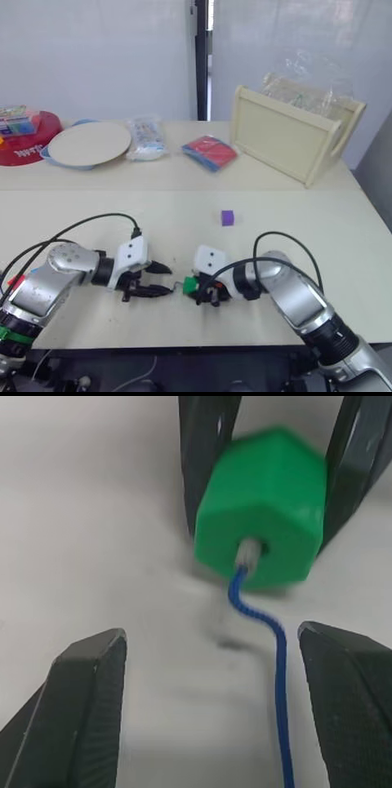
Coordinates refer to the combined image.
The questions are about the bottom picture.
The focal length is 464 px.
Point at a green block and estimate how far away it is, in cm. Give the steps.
Location: (258, 527)
Opposite edges: (207, 486), (322, 530)
Size in the image = sqrt((322 - 207)^2 + (530 - 486)^2) = 123 px
True size ≈ 2.9 cm
Distance from the camera = focal length * true size / size in the image = 464 * 2.9 / 123 = 10.9 cm
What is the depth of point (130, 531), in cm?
13.2
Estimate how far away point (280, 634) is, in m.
0.114
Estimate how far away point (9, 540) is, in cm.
13.0
